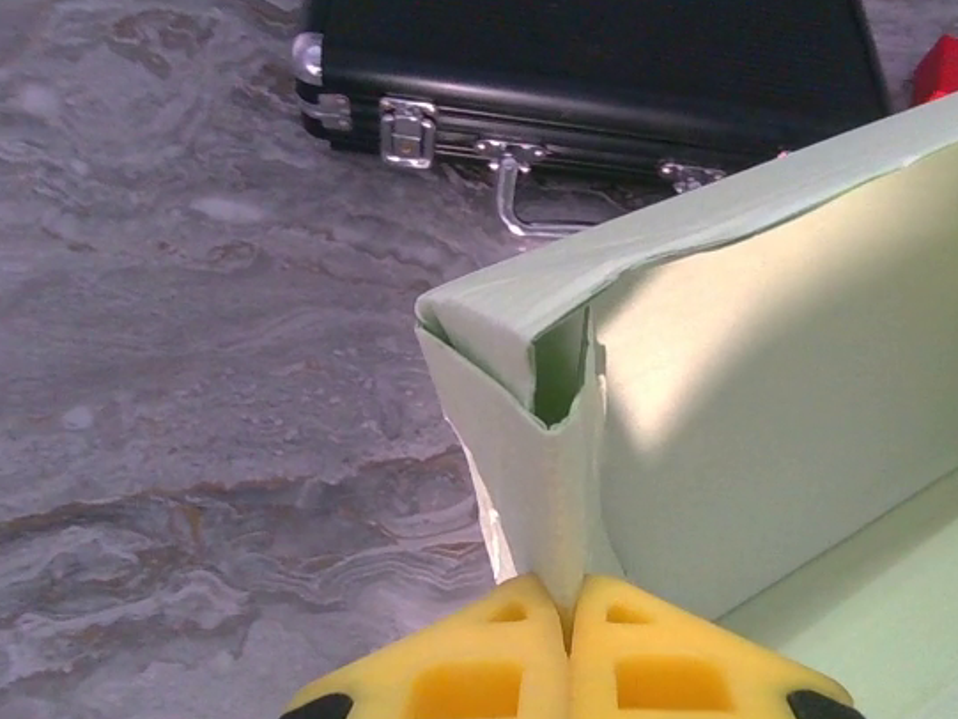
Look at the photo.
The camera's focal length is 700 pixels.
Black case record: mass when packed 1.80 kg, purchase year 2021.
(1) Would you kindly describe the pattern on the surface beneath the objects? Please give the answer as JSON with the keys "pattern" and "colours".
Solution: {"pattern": "wavy, marble-like veining", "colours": ["grey", "white", "brown"]}
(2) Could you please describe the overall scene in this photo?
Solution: A yellow gripper is at the corner of a pale green, open box that looks made of folded paper or card. Behind it, a black case with silver metal fittings lies on a grey, marble-patterned surface. Part of a red object is visible at the right edge.
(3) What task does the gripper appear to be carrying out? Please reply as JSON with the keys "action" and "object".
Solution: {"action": "gripping or handling by the corner", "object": "pale green folded box"}
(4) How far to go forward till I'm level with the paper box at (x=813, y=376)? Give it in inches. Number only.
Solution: 2.6
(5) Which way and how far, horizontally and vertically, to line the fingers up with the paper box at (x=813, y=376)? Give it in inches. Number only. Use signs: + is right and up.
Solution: [2.1, 0.1]
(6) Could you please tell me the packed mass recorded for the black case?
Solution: The recorded packed mass of the black case is 1.80 kg.
